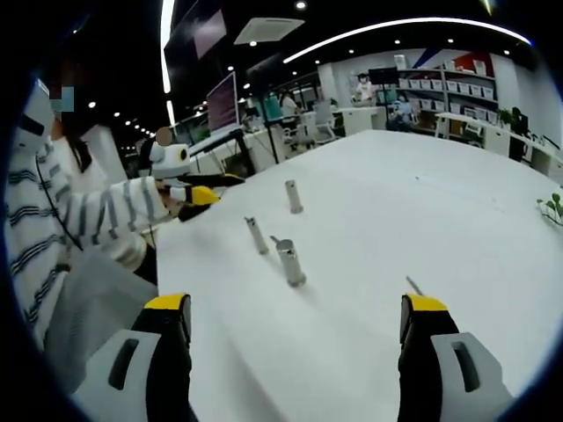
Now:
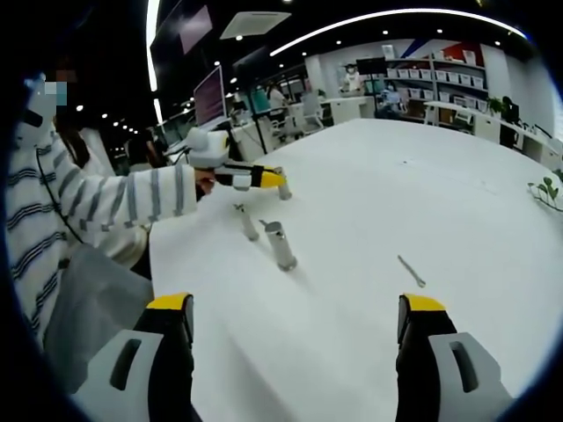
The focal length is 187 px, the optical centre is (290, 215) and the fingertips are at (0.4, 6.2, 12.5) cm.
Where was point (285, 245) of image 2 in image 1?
[295, 263]
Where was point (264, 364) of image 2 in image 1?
[262, 369]
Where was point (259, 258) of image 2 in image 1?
[268, 272]
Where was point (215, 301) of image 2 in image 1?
[217, 305]
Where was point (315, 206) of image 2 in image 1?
[325, 221]
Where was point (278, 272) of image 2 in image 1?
[287, 288]
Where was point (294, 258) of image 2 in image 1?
[303, 274]
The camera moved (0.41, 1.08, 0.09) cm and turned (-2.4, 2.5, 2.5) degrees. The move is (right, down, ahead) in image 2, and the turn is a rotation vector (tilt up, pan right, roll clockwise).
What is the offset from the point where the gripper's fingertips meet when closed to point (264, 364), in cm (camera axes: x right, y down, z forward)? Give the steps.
Match in image 1: (262, 369)
Lens distortion: too large to triangulate
Depth by eye ≈ 13.6 cm
Right of the camera ≈ -2.5 cm
Down from the camera ≈ 14.4 cm
Offset = (right, down, depth) − fingertips = (-2.5, 14.4, 13.6) − (0.4, 6.2, 12.5) = (-2.9, 8.2, 1.1) cm
Between the fingers? no
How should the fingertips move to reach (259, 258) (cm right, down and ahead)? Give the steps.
Match in image 1: (268, 272)
Lens distortion: small
Corrected for the turn = (268, 272) rotated by (2.4, -2.5, -2.5) degrees = (262, 265)
Disparity in y = 265 − 258 = 7 px, too small to triangulate
Depth by eye ≈ 25.9 cm
Right of the camera = (x − centre x) × depth ÷ focal length = (259 − 290) × 25.9 ÷ 187 = -4.3 cm
Down from the camera = (y − centre y) × depth ÷ focal length = (258 − 215) × 25.9 ÷ 187 = 6.0 cm
Offset = (right, down, depth) − fingertips = (-4.3, 6.0, 25.9) − (0.4, 6.2, 12.5) = (-4.7, -0.2, 13.4) cm
Between the fingers? no
